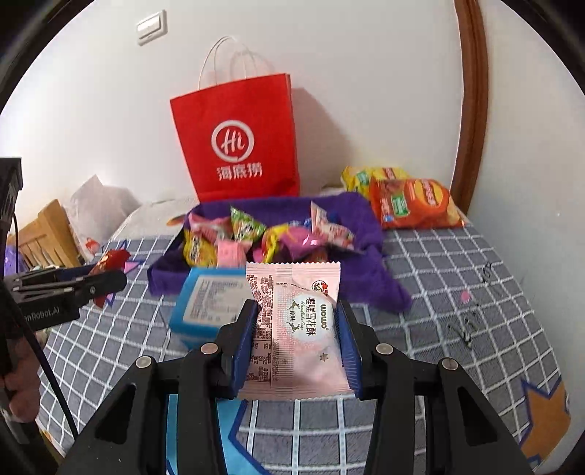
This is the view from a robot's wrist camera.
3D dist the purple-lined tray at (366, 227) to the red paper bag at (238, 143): 0.273 m
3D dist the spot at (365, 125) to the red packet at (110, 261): 0.543 m
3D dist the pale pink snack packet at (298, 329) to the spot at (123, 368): 0.281 m
